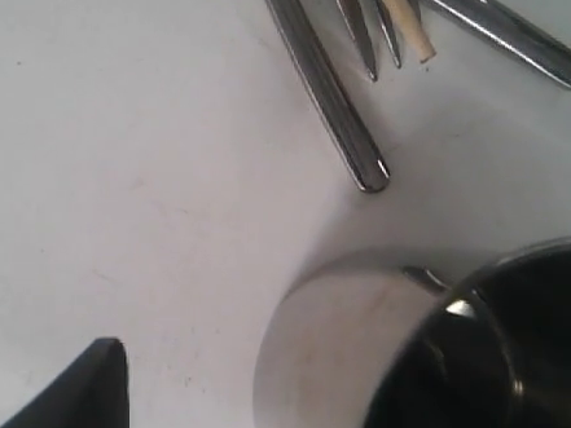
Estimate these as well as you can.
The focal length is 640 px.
If you measured straight from the spot at (417, 10) to the spot at (545, 366) with a ruler, what would you get, in cm? Answer: 10.1 centimeters
Find the distance between the spot at (545, 366) and the camera. (in cm) Answer: 17.4 centimeters
Report the depth value at the spot at (71, 345). (in cm) Answer: 15.4 centimeters
Can you measure the spot at (222, 193) to the spot at (242, 207), in cm? Answer: 0.7 centimeters
Tell me the distance from the viewpoint to the spot at (417, 10). (in cm) Answer: 17.7 centimeters
